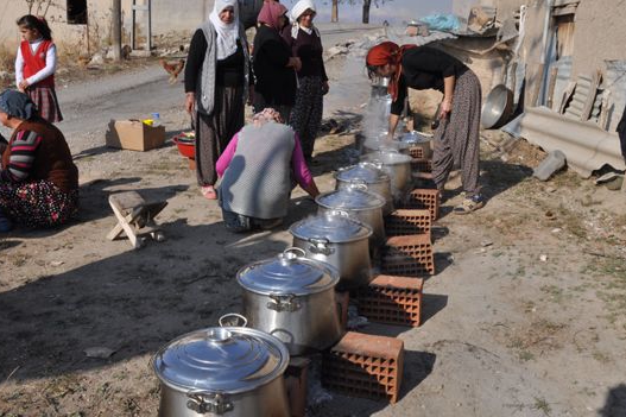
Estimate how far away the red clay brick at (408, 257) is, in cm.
423.8
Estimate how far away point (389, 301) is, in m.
3.54
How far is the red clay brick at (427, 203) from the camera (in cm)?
540.6
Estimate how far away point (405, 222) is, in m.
4.77
